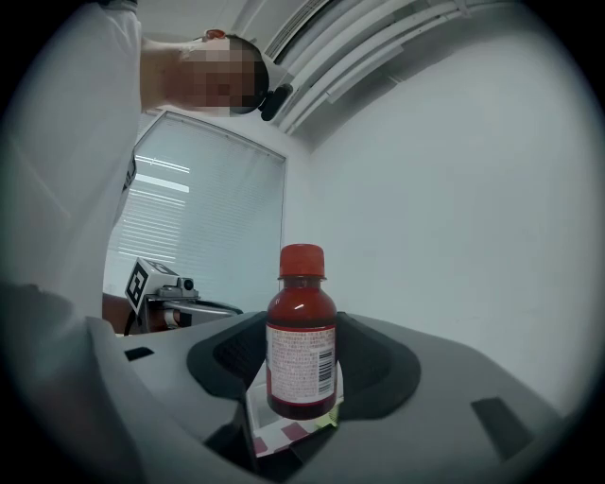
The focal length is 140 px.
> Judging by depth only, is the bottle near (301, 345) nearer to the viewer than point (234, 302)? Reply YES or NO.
YES
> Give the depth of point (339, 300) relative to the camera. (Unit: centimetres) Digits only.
81.1
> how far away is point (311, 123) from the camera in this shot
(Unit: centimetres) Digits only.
144.0
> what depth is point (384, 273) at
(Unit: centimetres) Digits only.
64.2
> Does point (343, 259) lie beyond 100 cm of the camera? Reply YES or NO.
NO
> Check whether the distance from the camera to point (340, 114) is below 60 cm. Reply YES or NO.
NO
